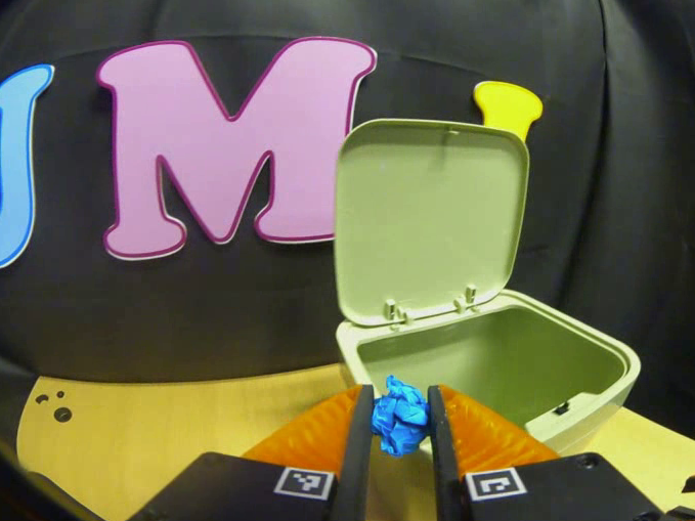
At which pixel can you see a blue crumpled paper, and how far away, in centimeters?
[400,413], 12.1 centimeters

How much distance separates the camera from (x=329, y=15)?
1.077ft

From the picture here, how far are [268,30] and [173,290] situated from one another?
1.379 feet

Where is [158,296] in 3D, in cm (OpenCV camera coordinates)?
(-28.1, 6.2, 42.5)

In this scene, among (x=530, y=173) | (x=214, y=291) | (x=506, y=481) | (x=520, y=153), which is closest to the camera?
(x=506, y=481)

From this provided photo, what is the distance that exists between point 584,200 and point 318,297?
662 mm

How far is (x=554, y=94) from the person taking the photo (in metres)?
0.48

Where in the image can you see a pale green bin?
(567, 377)

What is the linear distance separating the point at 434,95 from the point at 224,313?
0.49m

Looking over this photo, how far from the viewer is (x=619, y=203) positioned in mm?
559

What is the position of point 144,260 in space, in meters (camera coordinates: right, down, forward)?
(-0.284, 0.004, 0.394)

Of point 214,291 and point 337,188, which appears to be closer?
point 337,188

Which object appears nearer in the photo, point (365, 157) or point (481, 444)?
point (481, 444)

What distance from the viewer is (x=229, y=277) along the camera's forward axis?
0.45 m

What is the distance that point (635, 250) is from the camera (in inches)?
21.35

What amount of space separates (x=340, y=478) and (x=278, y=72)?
0.44 meters

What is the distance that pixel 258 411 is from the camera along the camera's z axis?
50.3 cm

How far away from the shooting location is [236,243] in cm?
42.9

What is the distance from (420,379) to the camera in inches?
13.94
